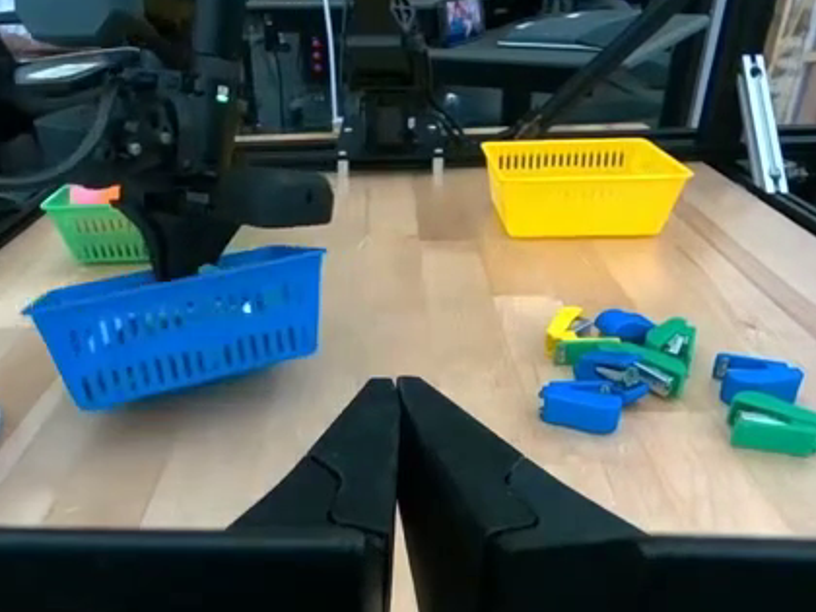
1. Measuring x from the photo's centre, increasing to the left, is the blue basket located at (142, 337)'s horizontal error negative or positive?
Positive.
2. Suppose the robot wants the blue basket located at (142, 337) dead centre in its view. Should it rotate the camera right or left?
Left.
